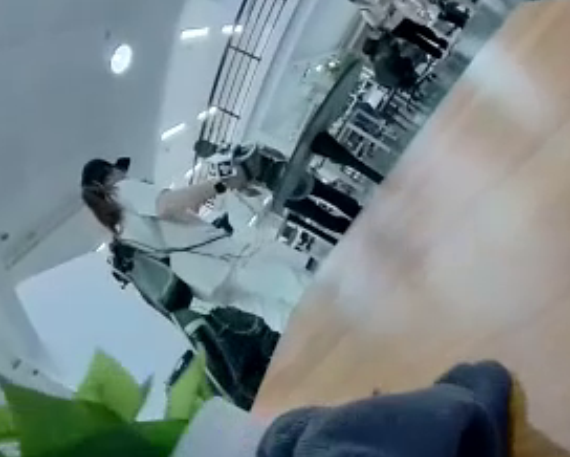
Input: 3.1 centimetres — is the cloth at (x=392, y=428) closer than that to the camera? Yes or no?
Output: no
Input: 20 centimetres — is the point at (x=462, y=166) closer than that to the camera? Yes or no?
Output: no
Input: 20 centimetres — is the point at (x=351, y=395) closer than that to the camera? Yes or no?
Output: no
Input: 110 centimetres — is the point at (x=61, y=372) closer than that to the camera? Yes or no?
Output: no
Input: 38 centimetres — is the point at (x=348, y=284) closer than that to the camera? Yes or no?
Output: no
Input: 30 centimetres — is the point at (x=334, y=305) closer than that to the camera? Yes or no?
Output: no
